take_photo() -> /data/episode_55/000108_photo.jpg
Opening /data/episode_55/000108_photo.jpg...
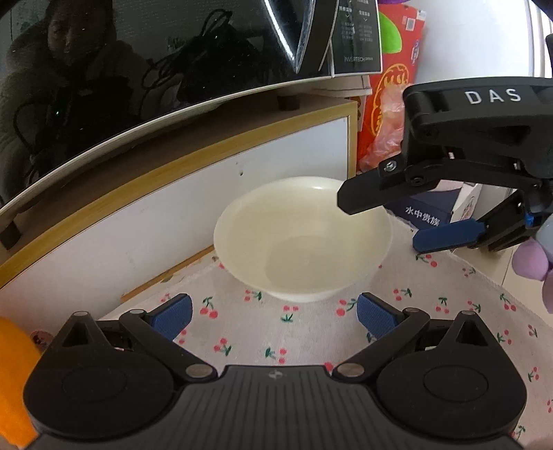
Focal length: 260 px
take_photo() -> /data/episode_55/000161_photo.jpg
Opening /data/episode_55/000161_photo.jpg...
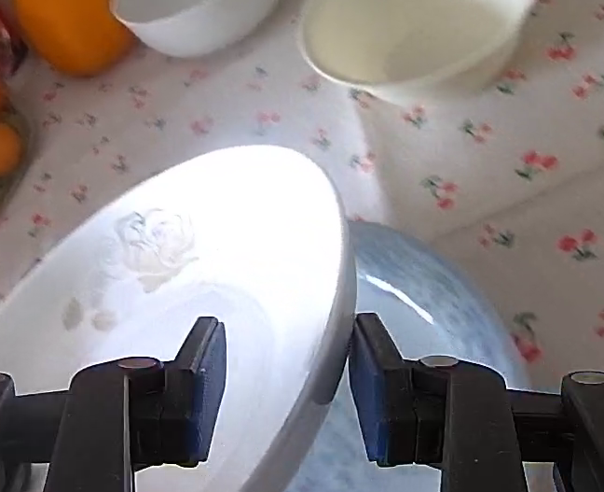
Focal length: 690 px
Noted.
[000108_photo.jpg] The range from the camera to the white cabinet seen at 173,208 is 21 centimeters.
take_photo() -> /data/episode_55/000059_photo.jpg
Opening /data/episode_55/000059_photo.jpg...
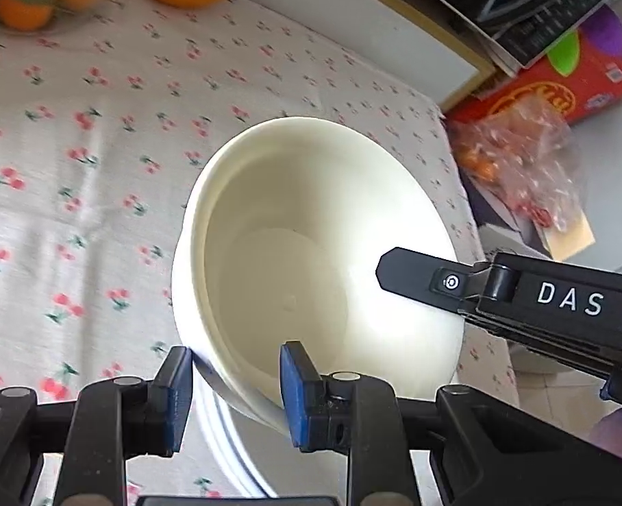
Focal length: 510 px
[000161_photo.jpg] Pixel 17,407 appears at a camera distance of 9 centimeters.
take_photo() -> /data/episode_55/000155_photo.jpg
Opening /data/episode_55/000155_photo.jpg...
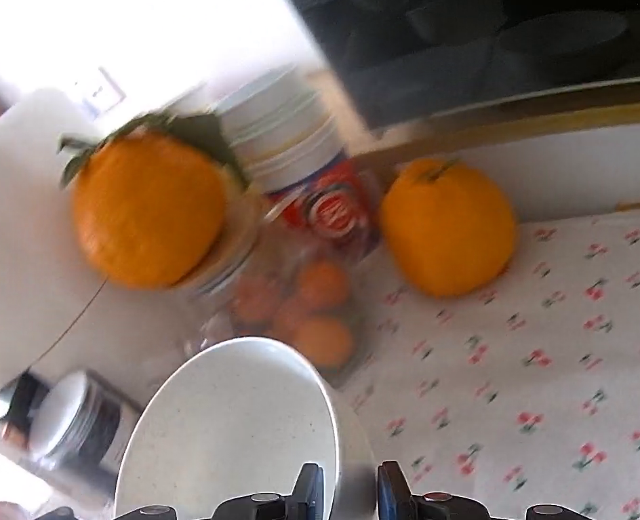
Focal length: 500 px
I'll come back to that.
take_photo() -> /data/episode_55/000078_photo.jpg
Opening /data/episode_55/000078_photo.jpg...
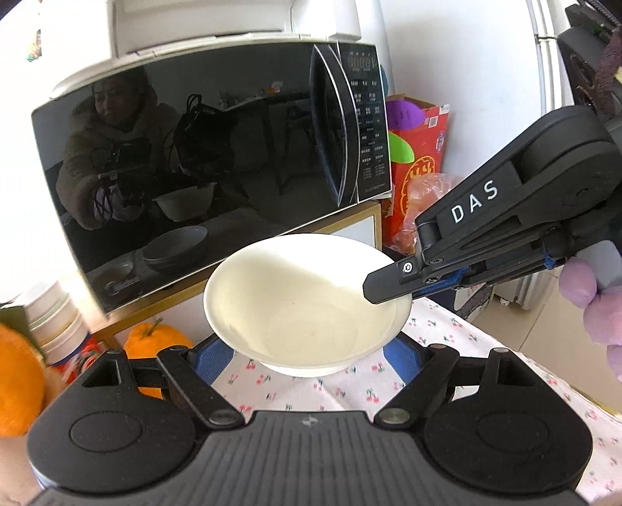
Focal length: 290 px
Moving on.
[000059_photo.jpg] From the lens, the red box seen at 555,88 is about 76 centimeters away.
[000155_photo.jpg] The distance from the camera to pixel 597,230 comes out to 34 centimeters.
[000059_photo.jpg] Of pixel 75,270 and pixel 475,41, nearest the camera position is pixel 75,270.
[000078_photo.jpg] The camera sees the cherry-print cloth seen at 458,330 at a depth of 33 centimeters.
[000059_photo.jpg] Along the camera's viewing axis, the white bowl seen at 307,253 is 20 centimeters out.
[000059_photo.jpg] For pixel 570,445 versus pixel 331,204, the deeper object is pixel 331,204.
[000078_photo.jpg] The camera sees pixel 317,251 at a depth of 20 centimeters.
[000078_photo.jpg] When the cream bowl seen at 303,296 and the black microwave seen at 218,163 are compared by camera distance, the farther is the black microwave.
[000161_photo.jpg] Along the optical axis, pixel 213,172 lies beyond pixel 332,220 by 4 centimeters.
